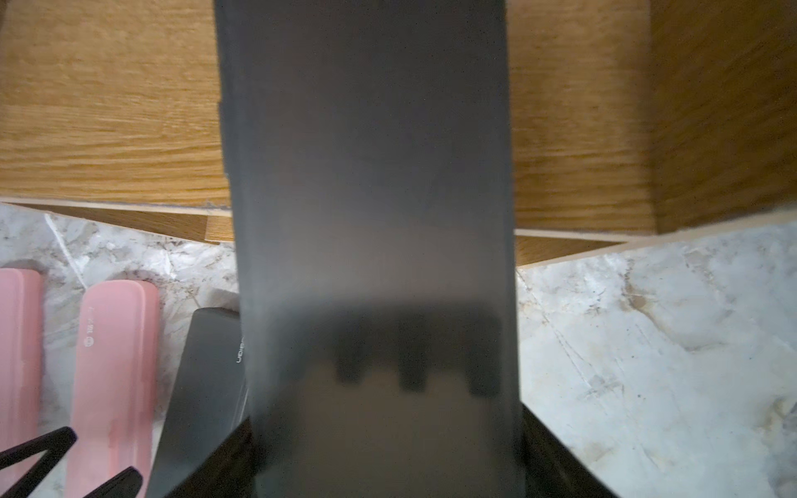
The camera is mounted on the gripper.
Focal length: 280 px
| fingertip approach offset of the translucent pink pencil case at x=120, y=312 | 16 cm. |
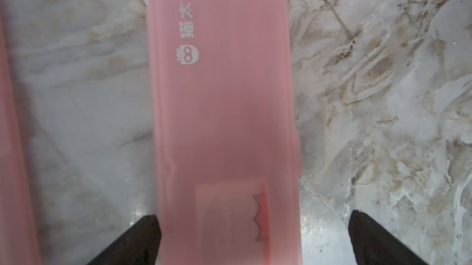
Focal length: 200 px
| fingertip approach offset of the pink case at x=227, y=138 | 2 cm. |
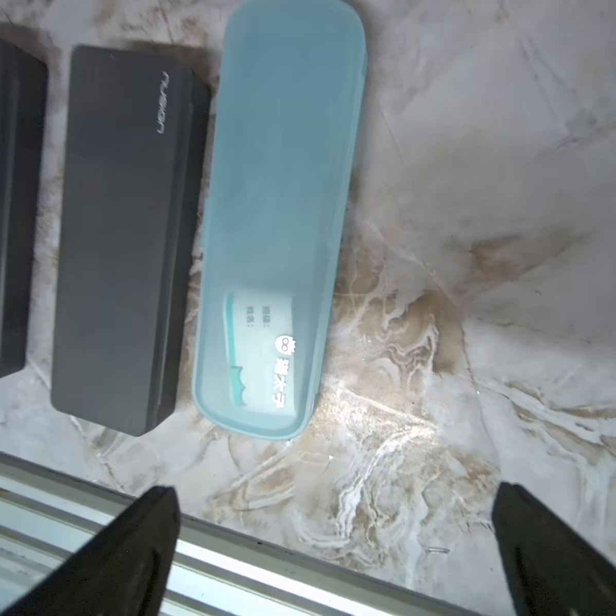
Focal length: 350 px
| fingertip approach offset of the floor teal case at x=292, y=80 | 14 cm. |
